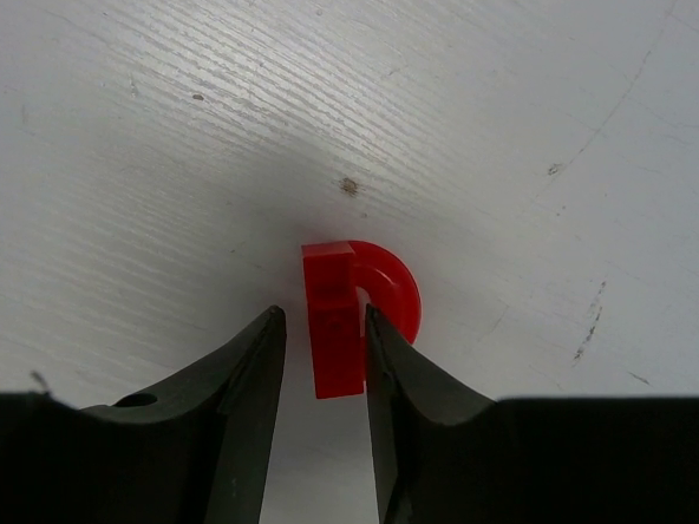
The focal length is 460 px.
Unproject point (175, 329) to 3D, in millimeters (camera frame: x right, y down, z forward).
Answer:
(-61, 24, 159)

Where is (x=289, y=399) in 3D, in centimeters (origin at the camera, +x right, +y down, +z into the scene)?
(-2.2, 5.1, 17.1)

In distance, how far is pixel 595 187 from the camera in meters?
0.168

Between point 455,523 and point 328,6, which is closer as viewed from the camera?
point 455,523

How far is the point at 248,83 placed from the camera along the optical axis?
145 millimetres

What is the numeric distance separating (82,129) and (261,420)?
0.106 m

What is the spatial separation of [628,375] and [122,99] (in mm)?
214

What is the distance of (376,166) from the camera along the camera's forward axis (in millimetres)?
156

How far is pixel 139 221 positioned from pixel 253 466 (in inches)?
3.55

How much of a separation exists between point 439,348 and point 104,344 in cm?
12.0

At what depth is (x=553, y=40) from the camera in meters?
0.154

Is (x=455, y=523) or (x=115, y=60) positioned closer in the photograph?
(x=455, y=523)

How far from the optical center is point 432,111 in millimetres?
154

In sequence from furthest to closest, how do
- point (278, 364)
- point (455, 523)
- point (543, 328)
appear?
point (543, 328) → point (278, 364) → point (455, 523)

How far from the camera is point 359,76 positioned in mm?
149

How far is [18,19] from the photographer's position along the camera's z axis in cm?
13.2

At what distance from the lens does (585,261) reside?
0.174 m

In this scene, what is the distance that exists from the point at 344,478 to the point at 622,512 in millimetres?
169

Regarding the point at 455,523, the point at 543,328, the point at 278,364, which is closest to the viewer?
the point at 455,523

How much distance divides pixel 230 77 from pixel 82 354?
0.348ft

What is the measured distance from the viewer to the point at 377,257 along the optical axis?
0.159 meters

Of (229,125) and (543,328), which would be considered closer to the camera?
(229,125)

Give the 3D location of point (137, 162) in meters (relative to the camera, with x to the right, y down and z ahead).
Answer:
(-0.067, -0.032, 0.146)
